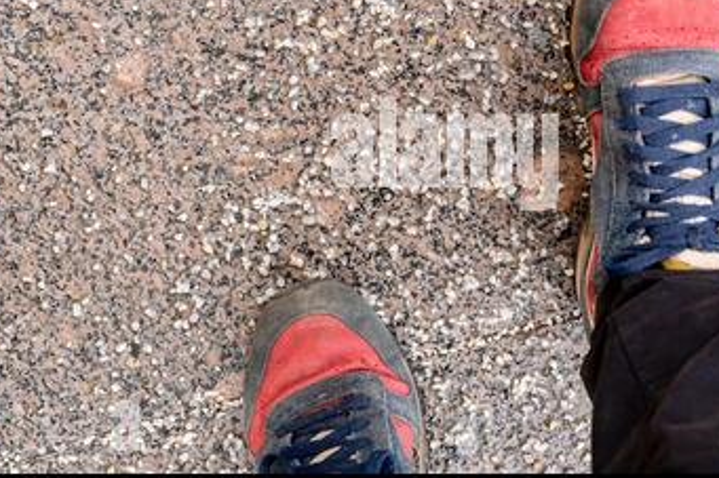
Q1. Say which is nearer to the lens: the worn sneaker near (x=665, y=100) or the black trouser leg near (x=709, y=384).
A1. black trouser leg

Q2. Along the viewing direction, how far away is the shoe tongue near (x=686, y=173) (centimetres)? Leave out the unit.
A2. 80.1

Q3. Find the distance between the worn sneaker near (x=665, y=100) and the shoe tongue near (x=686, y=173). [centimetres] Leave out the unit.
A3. 4.2

